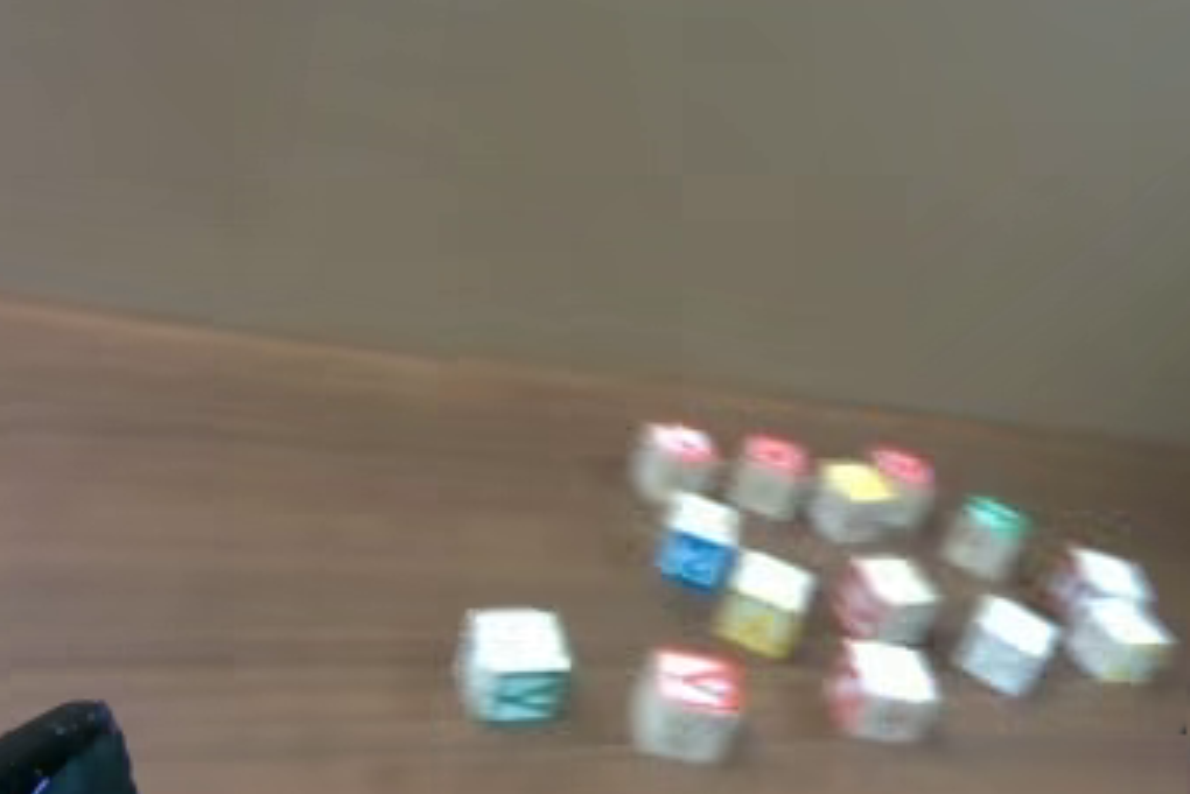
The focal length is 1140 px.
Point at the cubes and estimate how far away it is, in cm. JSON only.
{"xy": [859, 585], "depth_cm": 54.0}
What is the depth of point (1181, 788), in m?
0.518
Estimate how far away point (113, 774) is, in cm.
9.3
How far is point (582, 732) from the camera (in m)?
0.440
